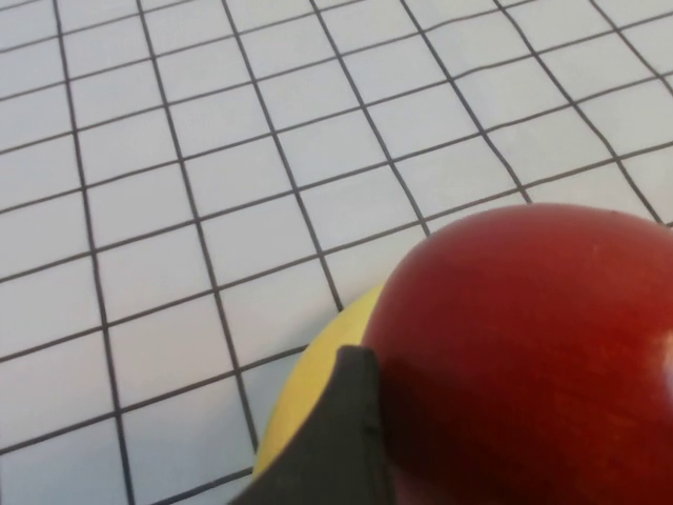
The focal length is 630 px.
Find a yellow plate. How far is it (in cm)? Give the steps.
Position in the image: (307, 381)
Edge pixels: (257, 451), (373, 289)
Apparent span = √((373 − 257)² + (451 − 289)²) = 199 px
Real span ≈ 7.8 cm
Distance = focal length × real span ÷ apparent span = 630 × 7.8 ÷ 199 = 24.7 cm
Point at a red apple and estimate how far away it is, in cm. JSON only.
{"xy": [519, 334], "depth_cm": 8.7}
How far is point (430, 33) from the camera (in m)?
0.353
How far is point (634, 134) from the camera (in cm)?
30.9
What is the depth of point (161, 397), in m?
0.261
